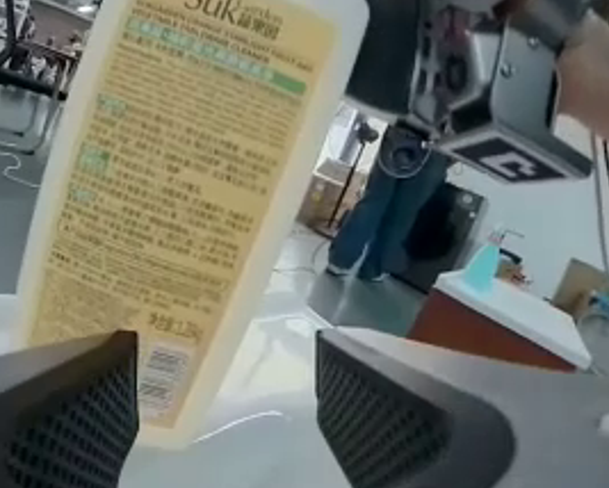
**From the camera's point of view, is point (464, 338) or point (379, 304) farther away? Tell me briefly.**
Looks like point (379, 304).

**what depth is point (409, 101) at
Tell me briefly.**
170 millimeters from the camera.

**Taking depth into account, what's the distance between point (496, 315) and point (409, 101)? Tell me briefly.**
810 millimeters

